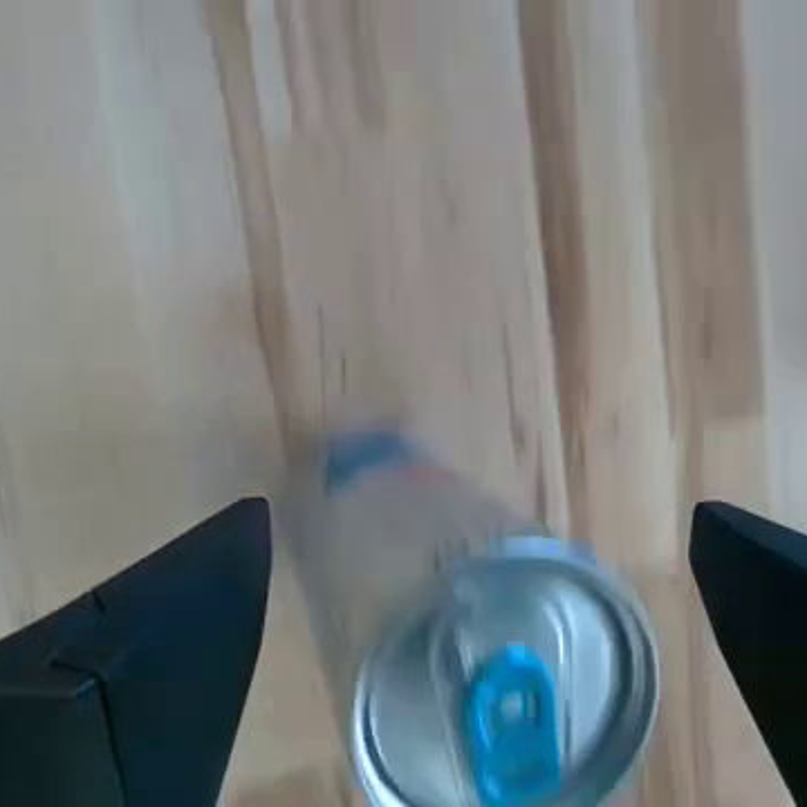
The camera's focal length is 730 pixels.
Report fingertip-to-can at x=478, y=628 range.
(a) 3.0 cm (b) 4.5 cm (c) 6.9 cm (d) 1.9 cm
d
